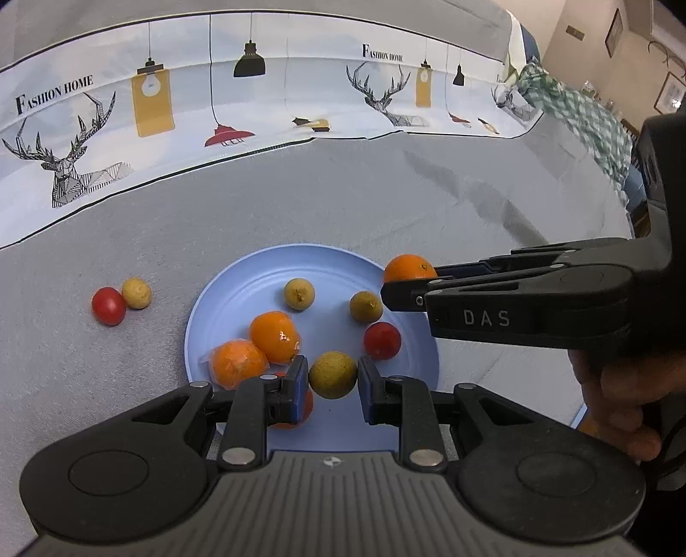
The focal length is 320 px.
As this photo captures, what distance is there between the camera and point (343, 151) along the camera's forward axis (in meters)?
0.46

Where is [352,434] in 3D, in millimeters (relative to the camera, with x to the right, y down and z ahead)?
(12, 106, 213)

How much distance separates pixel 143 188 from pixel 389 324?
1.046 feet

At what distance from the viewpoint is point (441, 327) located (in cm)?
13.0

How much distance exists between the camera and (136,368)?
20.9 centimetres

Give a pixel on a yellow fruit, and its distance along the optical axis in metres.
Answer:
(136, 292), 0.231 metres

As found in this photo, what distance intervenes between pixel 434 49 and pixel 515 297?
0.80 meters

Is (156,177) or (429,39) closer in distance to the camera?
(156,177)

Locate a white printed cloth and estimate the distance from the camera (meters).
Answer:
(172, 107), 0.390 meters

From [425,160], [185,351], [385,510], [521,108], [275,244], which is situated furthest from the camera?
[521,108]

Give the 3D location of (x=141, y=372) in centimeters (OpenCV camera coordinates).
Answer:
(-15.0, 6.6, 20.8)

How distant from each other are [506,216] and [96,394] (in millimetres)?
549

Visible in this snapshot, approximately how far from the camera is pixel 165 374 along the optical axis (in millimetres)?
214

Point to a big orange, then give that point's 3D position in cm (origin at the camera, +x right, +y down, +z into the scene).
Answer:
(408, 267), at (4.7, -1.3, 20.1)

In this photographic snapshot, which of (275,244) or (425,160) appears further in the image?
(425,160)

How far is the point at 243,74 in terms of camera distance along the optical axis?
425 millimetres

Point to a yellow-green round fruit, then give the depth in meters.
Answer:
(333, 374), 0.139 meters

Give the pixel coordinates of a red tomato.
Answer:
(382, 339)

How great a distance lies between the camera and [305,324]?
0.869 feet

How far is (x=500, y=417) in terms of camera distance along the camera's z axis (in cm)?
7.6

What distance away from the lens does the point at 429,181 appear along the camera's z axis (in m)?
0.46

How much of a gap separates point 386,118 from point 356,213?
1.132 feet

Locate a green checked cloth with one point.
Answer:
(592,124)
